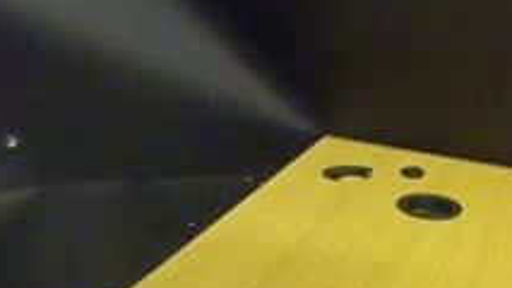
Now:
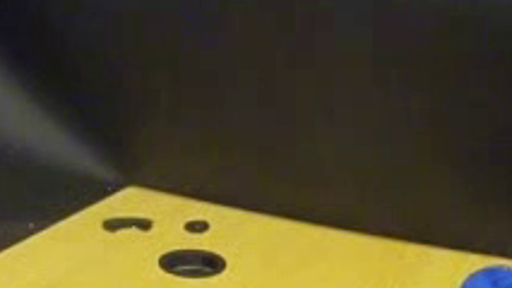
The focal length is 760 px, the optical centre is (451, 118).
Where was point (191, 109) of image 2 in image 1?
[420, 59]
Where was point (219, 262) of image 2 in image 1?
[453, 205]
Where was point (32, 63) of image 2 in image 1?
[246, 15]
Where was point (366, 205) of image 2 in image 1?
out of view
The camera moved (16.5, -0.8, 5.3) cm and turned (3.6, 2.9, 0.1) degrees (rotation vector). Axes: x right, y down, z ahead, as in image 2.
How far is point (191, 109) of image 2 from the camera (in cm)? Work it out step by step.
Same point in image 1: (420, 59)
Lens distortion: too large to triangulate
Depth by eye ≈ 64.2 cm
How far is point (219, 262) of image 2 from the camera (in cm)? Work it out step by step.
Same point in image 1: (453, 205)
Lens distortion: too large to triangulate
Depth by eye ≈ 59.8 cm
